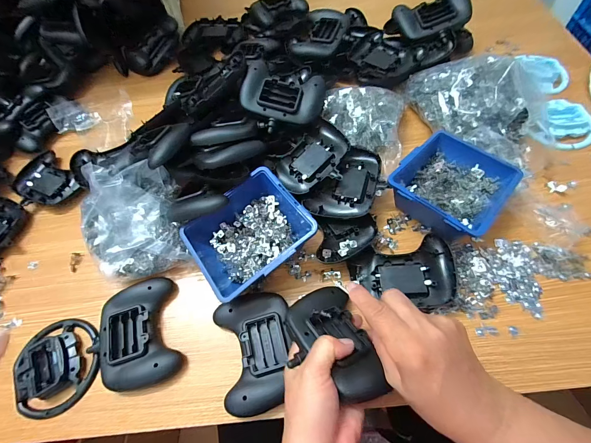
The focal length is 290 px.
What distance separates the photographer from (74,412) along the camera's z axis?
320mm

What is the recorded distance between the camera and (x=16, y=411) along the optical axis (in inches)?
12.83

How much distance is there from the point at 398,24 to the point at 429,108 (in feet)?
0.648

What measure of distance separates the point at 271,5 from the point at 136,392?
73.8 cm

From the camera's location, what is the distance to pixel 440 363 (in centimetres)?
21.0

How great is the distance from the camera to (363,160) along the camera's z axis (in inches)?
16.37

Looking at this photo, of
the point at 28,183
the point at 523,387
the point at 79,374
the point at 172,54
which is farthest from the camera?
the point at 172,54

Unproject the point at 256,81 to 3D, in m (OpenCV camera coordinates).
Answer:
(-0.057, -0.204, 0.422)

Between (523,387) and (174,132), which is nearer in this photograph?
(523,387)

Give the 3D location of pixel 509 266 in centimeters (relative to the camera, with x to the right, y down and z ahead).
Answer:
(26.2, 5.5, 35.6)

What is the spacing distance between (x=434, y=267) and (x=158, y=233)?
1.138 ft

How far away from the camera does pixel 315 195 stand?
39.9 centimetres

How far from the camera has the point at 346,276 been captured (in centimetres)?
36.8

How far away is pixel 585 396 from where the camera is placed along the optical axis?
0.879 m

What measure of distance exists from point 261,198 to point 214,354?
0.669 feet

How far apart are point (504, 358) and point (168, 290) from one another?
399 millimetres

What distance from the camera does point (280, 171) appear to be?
0.421m

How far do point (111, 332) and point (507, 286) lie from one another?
47.1 centimetres

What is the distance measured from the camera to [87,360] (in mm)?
347

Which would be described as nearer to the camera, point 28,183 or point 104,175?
point 104,175

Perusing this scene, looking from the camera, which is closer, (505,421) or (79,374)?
(505,421)

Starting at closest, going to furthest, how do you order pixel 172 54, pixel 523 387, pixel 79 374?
pixel 523 387
pixel 79 374
pixel 172 54

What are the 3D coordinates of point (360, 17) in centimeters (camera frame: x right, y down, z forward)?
(13.9, -43.4, 61.8)
